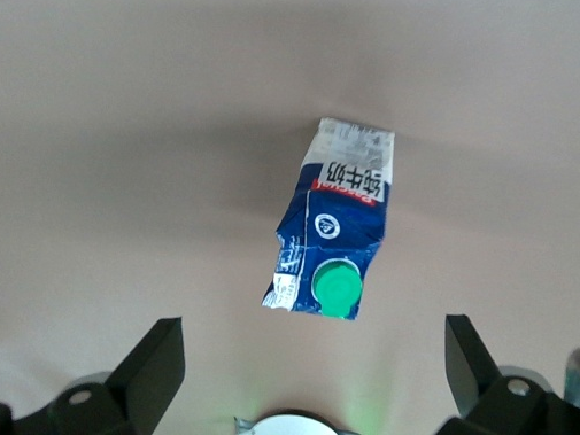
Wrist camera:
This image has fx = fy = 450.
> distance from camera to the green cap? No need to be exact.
Approximately 0.28 meters.
